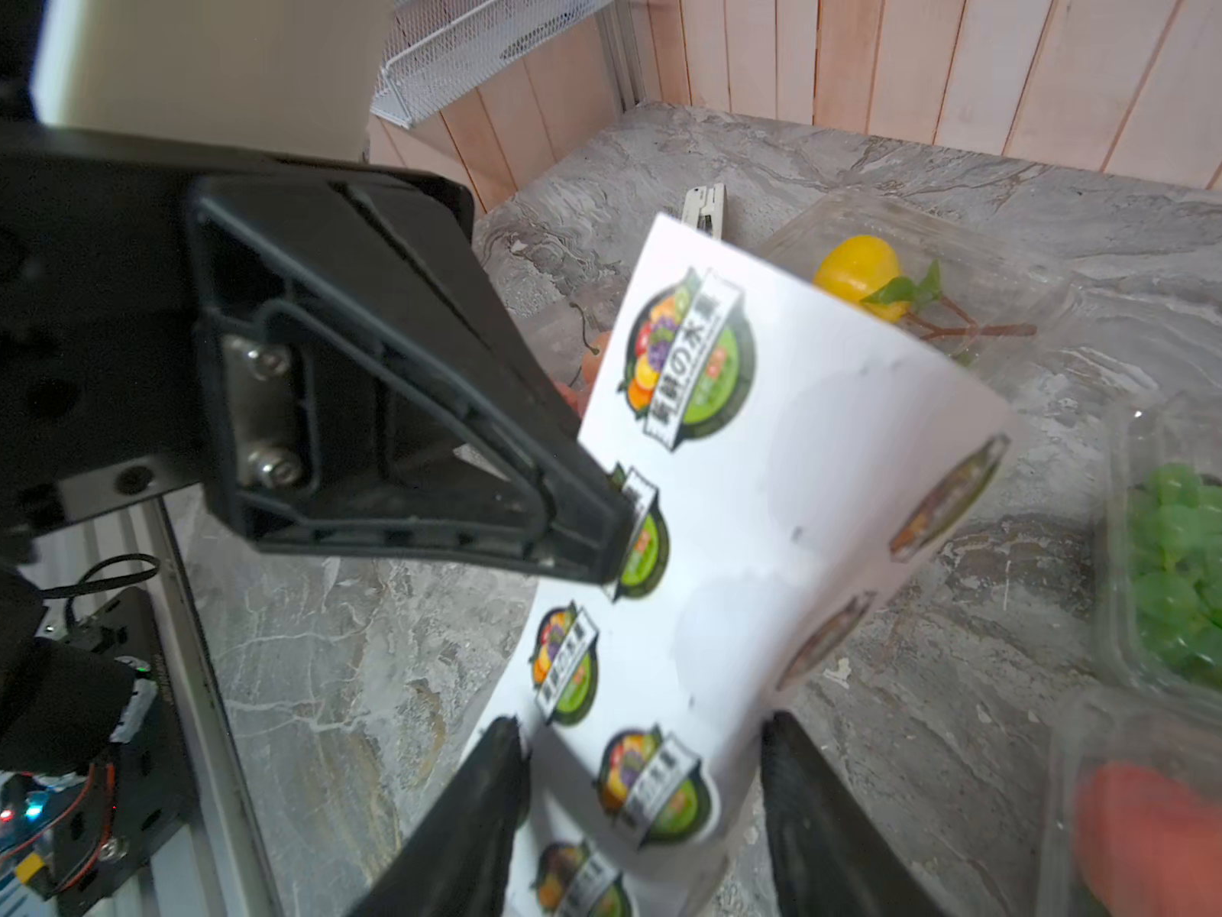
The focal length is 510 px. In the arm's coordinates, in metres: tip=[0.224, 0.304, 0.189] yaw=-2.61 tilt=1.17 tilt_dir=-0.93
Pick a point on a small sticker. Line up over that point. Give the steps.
Small sticker: pixel (565, 663)
Spot straight below the gripper: (649, 744)
Error right in the image ≈ -0.011 m
Error up in the image ≈ 0.010 m
Image right, in the arm's axes = (cos(yaw), sin(yaw)) = (cos(-2.61), sin(-2.61)) = (-0.862, -0.507)
Image up, in the arm's axes = (-sin(yaw), cos(yaw)) = (0.507, -0.862)
Move = error right · image right + error up · image up = -0.011 · (-0.862, -0.507) + 0.010 · (0.507, -0.862) = (0.015, -0.003) m
Goal = tip + move = (0.224, 0.304) + (0.015, -0.003) = (0.239, 0.301) m
Length of the move = √(0.015² + (-0.003)²) = 0.015 m
Lined up already (within 0.02 m)? 0.015 < 0.02, so yes
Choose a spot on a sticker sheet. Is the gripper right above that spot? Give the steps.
Sticker sheet: pixel (794, 441)
Spot straight below the gripper: (649, 744)
Error right in the image ≈ 0.032 m
Error up in the image ≈ 0.022 m
Image right, in the arm's axes = (cos(yaw), sin(yaw)) = (cos(-2.61), sin(-2.61)) = (-0.862, -0.507)
Image up, in the arm's axes = (-sin(yaw), cos(yaw)) = (0.507, -0.862)
Move = error right · image right + error up · image up = 0.032 · (-0.862, -0.507) + 0.022 · (0.507, -0.862) = (-0.016, -0.035) m
Goal = tip + move = (0.224, 0.304) + (-0.016, -0.035) = (0.208, 0.269) m
Length of the move = √((-0.016)² + (-0.035)²) = 0.038 m
Lined up (within 0.02 m)? 0.038 ≥ 0.02, so no
